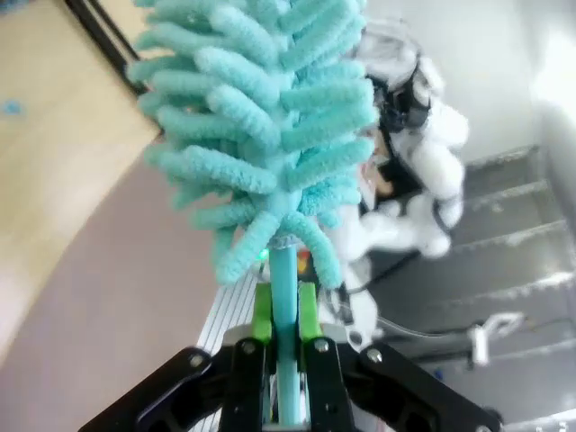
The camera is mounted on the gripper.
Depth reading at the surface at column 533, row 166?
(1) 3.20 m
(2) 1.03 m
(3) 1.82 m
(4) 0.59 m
(1) 3.20 m
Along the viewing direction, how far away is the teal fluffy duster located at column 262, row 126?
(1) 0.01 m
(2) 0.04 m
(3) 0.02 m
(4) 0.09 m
(4) 0.09 m
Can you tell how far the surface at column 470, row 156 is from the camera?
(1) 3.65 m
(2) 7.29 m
(1) 3.65 m
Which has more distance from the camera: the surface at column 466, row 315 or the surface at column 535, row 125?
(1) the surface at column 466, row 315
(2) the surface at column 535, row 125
(2) the surface at column 535, row 125
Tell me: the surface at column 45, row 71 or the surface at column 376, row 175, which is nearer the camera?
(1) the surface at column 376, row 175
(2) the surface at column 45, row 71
(2) the surface at column 45, row 71
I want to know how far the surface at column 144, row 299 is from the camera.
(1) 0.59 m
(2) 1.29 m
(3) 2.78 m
(1) 0.59 m
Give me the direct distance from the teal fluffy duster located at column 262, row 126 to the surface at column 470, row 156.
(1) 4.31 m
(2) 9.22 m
(1) 4.31 m
